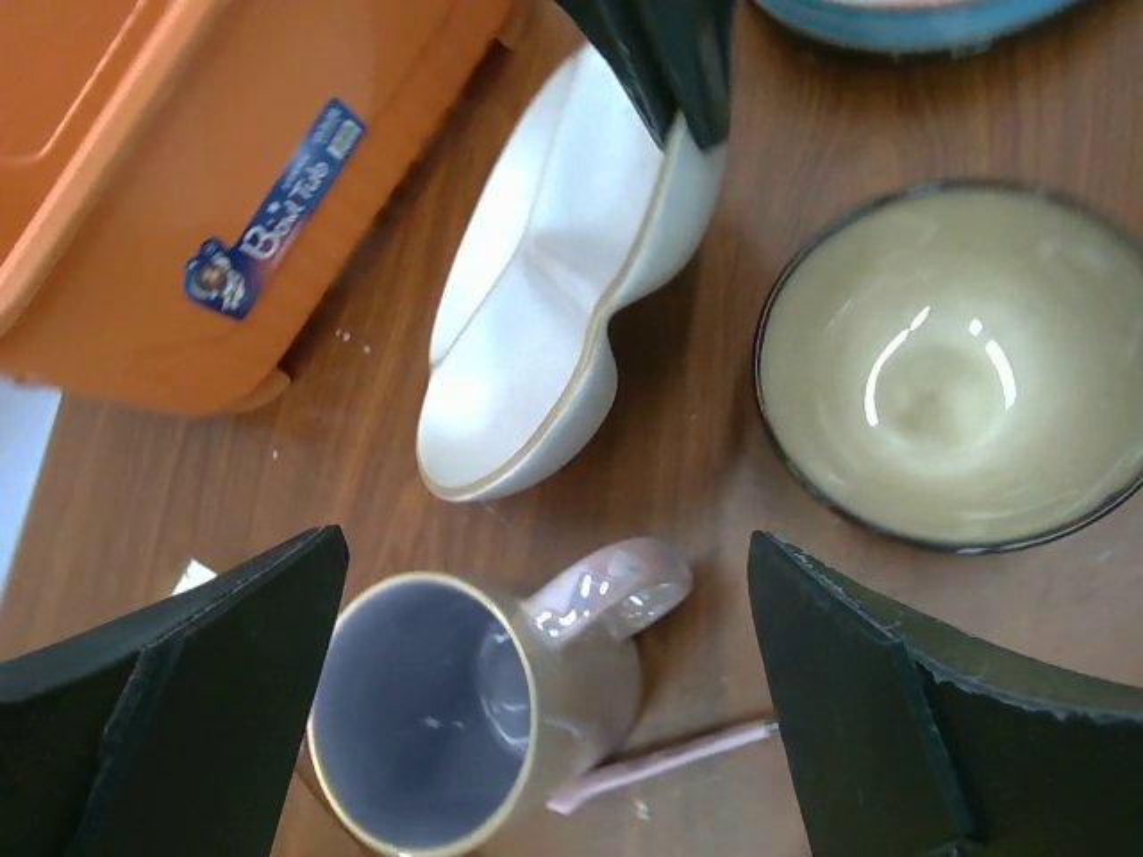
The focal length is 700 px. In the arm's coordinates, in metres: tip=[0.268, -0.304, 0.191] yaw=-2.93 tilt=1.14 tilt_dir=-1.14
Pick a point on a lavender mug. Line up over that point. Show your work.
Lavender mug: pixel (474, 706)
Going straight down, the gripper lands at: (677, 572)
Offset right in the image ≈ -0.105 m
Offset up in the image ≈ -0.053 m
Image right, in the arm's axes = (cos(yaw), sin(yaw)) = (cos(-2.93), sin(-2.93)) = (-0.978, -0.210)
Image up, in the arm's axes = (-sin(yaw), cos(yaw)) = (0.210, -0.978)
Move = offset right × image right + offset up × image up = -0.105 × (-0.978, -0.210) + (-0.053) × (0.210, -0.978) = (0.092, 0.074) m
Goal = tip + move = (0.268, -0.304) + (0.092, 0.074) = (0.360, -0.230) m
Distance to move = √(0.092² + 0.074²) = 0.118 m
Lined up to begin with (within 0.02 m)? 0.118 ≥ 0.02, so no
